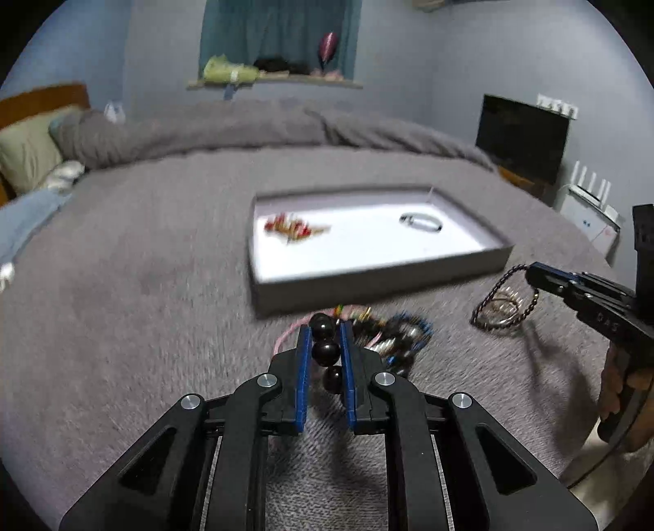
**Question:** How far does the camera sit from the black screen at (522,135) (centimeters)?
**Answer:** 104.2 cm.

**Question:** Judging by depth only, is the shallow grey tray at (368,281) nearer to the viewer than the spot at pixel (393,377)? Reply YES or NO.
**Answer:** NO.

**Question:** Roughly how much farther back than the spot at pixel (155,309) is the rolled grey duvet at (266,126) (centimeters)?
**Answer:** 50.2 cm.

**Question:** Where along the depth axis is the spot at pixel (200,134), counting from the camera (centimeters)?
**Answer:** 64.6 cm.

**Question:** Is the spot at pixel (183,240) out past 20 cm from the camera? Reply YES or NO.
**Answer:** YES.

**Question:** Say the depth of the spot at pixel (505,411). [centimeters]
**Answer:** 12.4 cm.

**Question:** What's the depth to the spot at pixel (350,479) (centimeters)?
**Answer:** 10.0 cm.

